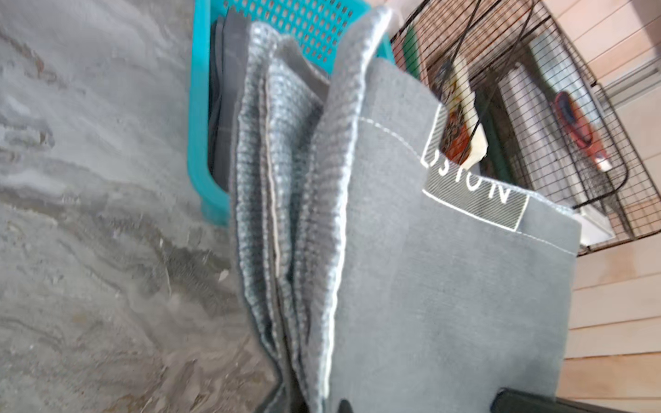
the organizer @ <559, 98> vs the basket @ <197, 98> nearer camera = the basket
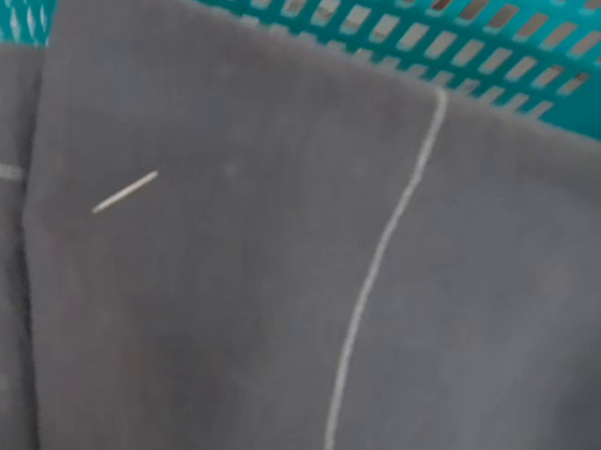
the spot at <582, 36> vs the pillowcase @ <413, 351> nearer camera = the pillowcase @ <413, 351>
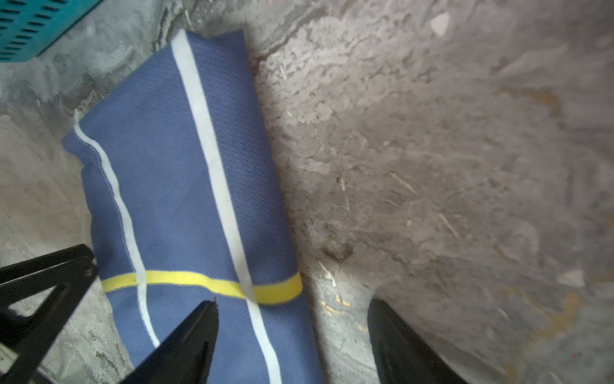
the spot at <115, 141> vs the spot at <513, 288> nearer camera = the spot at <513, 288>
